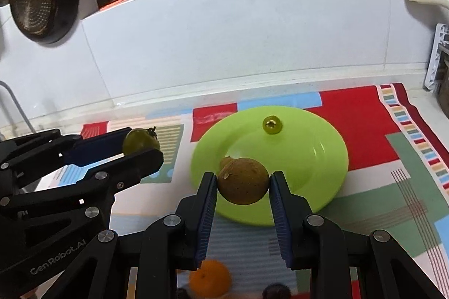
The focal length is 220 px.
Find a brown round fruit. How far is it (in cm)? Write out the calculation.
Pixel: (244, 182)
Edges: (241, 205), (244, 157)
Size in pixels = √((244 - 241)² + (205 - 157)²) = 48 px
Physical size ≈ 2.5 cm
Distance from the camera = focal length × physical size / size in pixels = 220 × 2.5 / 48 = 11.5 cm
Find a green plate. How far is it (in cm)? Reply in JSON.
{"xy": [312, 154], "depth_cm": 30.8}
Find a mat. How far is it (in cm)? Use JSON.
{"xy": [422, 177], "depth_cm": 24.1}
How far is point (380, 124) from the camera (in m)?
0.34
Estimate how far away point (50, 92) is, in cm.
41.3
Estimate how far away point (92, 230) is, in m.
0.07
